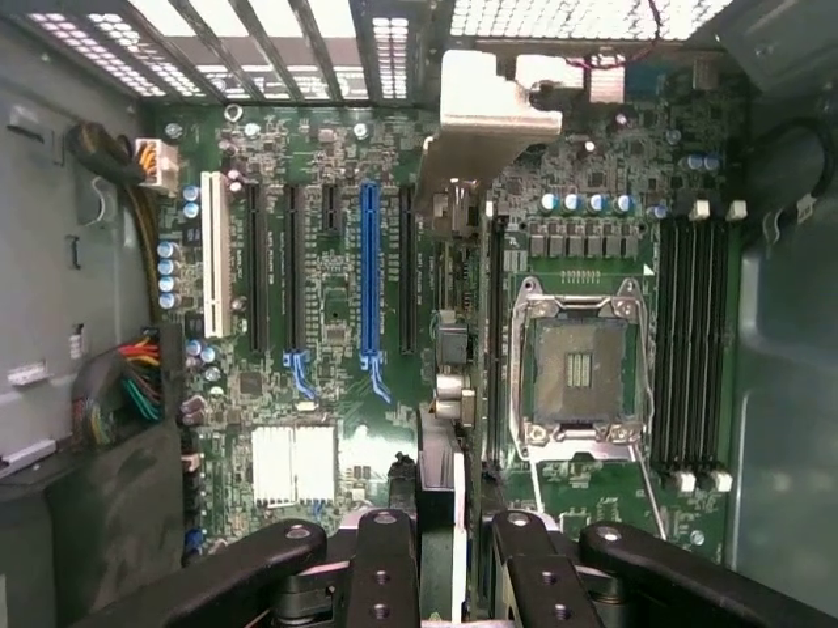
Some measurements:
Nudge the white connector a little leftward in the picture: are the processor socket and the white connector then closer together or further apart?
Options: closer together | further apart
further apart
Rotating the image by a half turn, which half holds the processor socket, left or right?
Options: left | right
left
